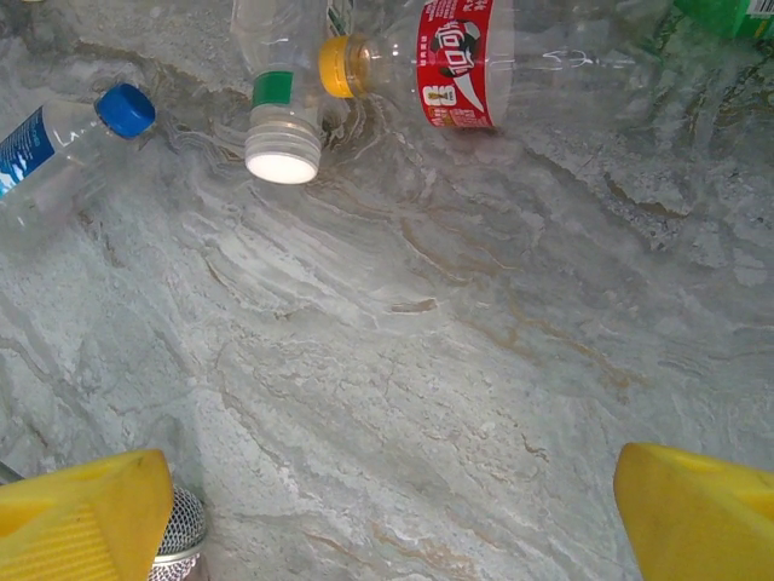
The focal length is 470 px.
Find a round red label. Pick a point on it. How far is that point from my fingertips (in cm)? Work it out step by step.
Where the fingertips would meet: pixel (393, 470), depth ≈ 9.3 cm
Round red label: pixel (452, 24), depth ≈ 19.8 cm
Ahead = object depth - fingertip depth = 19.8 - 9.3 = 10.5 cm
Right of the fingertips ≈ 2.6 cm
Down from the fingertips ≈ -14.8 cm
Total distance = sqrt(ahead^2 + right^2 + down^2) = sqrt(10.5^2 + 2.6^2 + (-14.8)^2) = 18.3 cm
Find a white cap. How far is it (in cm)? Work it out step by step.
Location: (283, 150)
Opposite edges: (246, 150), (321, 150)
Span in the image = 321 - 246 = 75 px
Physical span ≈ 3.9 cm
Depth = focal length * physical span / span in the image = 470 * 3.9 / 75 = 24.4 cm
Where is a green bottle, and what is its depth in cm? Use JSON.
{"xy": [727, 21], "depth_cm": 19.7}
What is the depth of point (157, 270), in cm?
32.2
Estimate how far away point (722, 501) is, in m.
0.07
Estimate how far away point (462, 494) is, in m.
0.22
